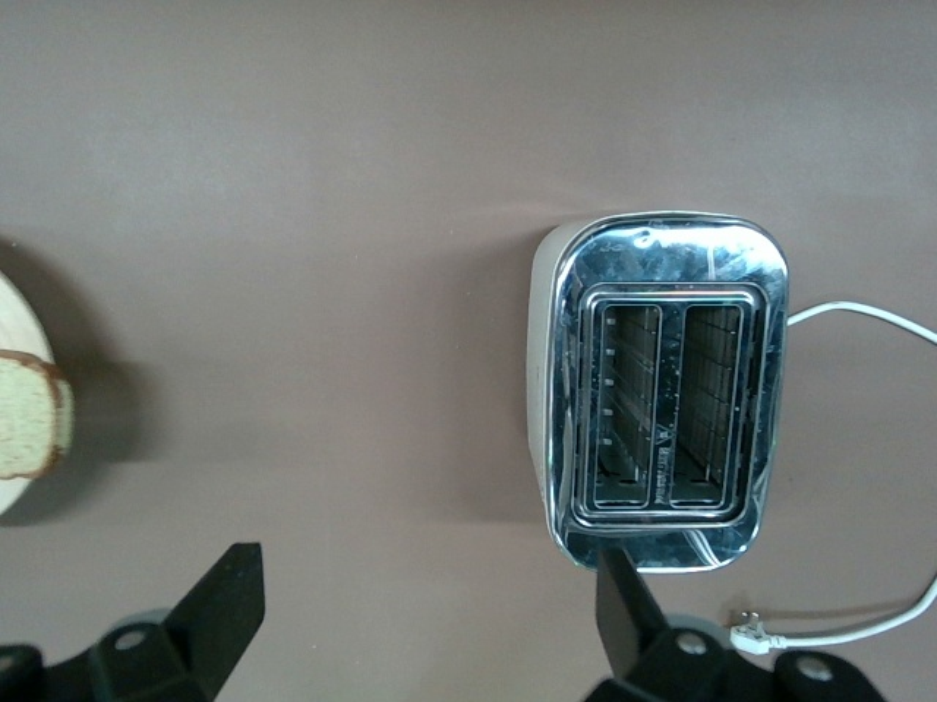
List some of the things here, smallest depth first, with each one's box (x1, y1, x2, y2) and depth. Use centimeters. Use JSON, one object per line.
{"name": "silver toaster", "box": [527, 212, 788, 572], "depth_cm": 36.2}
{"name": "bread slice", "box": [0, 351, 73, 480], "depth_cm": 51.0}
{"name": "white plate", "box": [0, 273, 54, 515], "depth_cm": 52.6}

